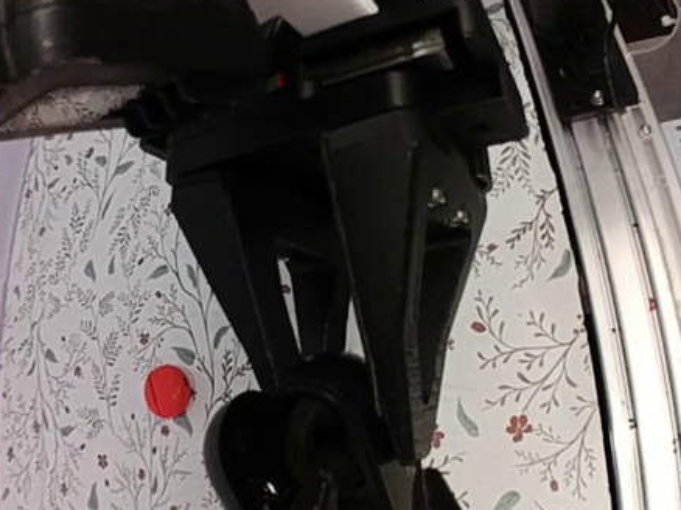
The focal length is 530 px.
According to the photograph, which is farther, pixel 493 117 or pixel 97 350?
pixel 97 350

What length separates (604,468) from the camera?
12.18 inches

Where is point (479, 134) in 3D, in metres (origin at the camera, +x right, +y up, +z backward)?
(0.036, 0.031, -0.131)

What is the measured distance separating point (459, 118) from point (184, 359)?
1.382ft

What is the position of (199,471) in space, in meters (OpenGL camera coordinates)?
(-0.127, -0.195, -0.441)

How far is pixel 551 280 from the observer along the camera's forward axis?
0.362 m

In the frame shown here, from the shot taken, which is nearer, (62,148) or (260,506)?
(260,506)

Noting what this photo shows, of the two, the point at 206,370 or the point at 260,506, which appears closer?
the point at 260,506

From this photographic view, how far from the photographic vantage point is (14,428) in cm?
57.0

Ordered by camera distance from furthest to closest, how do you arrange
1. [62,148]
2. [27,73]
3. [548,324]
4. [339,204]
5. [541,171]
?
[62,148] > [541,171] > [548,324] > [339,204] > [27,73]

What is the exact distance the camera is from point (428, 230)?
0.139m

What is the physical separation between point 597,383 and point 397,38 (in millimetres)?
310

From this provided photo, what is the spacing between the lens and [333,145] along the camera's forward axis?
0.109m

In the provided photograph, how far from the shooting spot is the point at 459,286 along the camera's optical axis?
14.2 cm

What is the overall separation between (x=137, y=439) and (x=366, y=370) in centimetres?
44.5

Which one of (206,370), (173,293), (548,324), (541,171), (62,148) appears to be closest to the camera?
(548,324)

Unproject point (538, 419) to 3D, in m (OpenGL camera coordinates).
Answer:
(0.136, -0.116, -0.339)

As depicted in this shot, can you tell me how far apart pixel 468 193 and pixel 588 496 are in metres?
0.283

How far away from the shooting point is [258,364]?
0.127 meters

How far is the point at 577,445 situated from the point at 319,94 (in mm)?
315

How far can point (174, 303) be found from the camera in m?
0.504

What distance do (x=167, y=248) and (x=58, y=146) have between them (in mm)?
317

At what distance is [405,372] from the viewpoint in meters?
0.112
